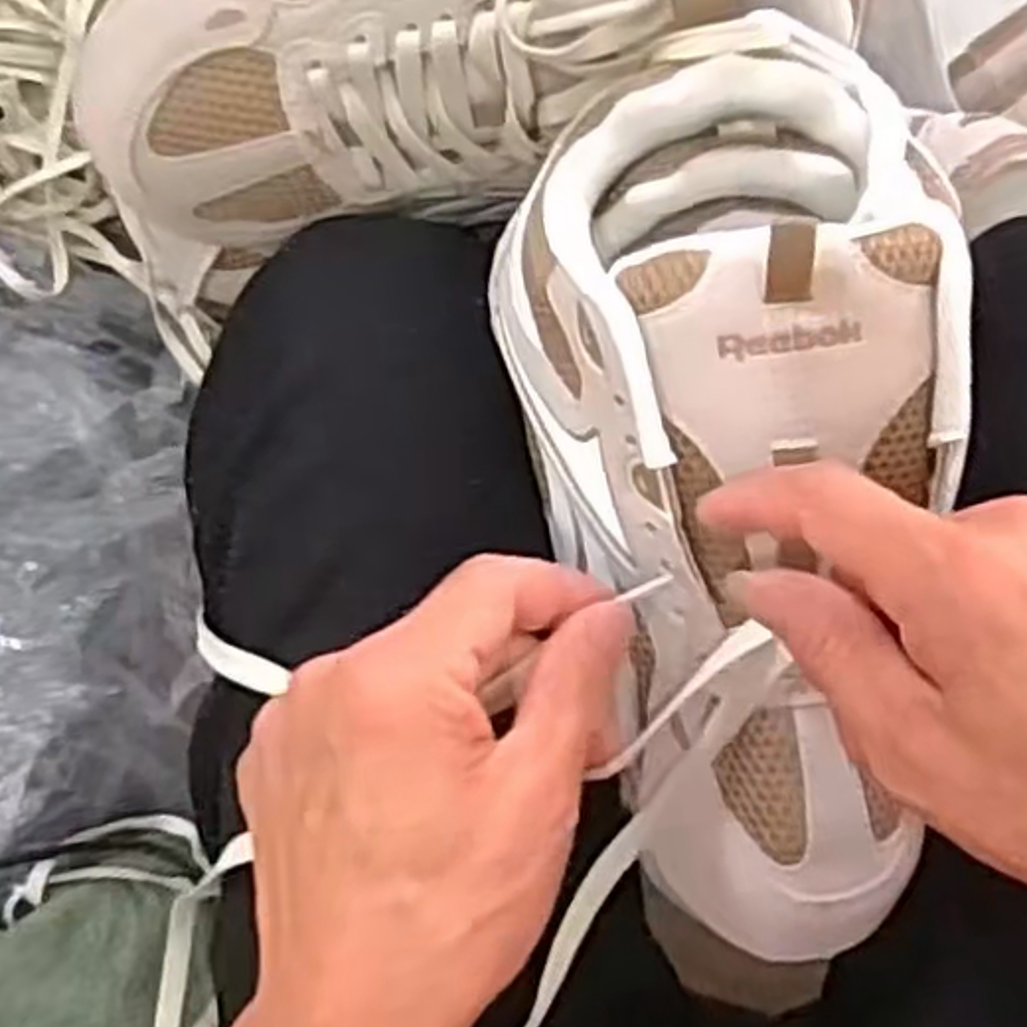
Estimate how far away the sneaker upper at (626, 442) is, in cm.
32.6
